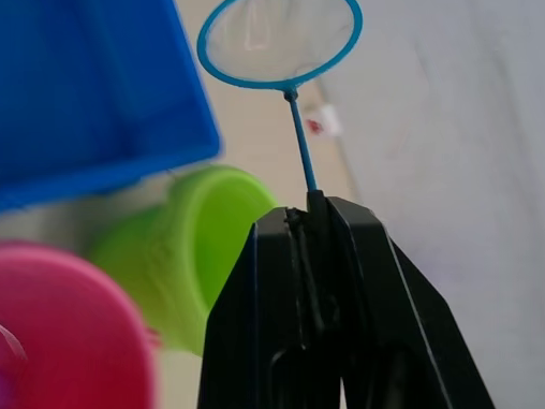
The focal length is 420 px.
Prompt: What is the depth value of the spot at pixel (215, 337)?
A) 2.4in B) 1.5in C) 1.0in
Response: A)

Prompt: What's the distance between the spot at pixel (322, 214) and the spot at pixel (226, 27)?
A) 10.5in B) 5.7in C) 3.0in
Response: B)

Prompt: Can you tell how far the spot at pixel (413, 277) is from the camera?
A) 2.6in B) 4.0in C) 1.6in
Response: A)

Prompt: I need to know: is the spot at pixel (322, 214) over 2in from the camera?
A) Yes B) No
Response: A)

Prompt: Based on this photo, what's the distance between the spot at pixel (477, 0) and the spot at pixel (544, 192)?
A) 3.0in B) 5.7in C) 10.8in D) 1.6in
Response: C)

